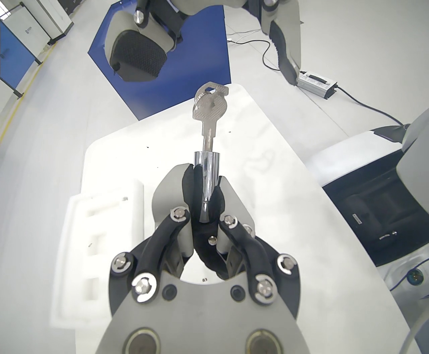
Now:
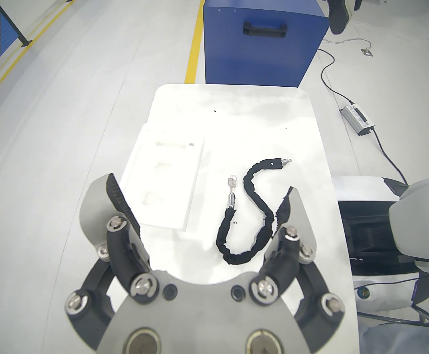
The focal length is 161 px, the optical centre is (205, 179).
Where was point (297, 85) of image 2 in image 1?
[229, 81]
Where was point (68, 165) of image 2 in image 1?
[54, 253]
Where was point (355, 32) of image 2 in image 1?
hidden
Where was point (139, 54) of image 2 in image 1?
[92, 119]
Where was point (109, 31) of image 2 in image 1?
[60, 110]
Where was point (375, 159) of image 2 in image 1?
[355, 114]
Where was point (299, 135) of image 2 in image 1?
[246, 132]
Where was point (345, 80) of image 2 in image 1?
hidden
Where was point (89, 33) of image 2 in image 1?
[44, 118]
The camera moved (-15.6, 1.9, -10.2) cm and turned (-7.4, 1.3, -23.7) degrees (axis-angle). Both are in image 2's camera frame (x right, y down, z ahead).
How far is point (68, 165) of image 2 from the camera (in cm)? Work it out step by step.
Match in image 1: (54, 253)
Lens distortion: too large to triangulate
Depth by eye ≈ 121.0 cm
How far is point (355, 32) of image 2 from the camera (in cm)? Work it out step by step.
Match in image 1: hidden, so can't triangulate
Depth by eye ≈ 184.0 cm
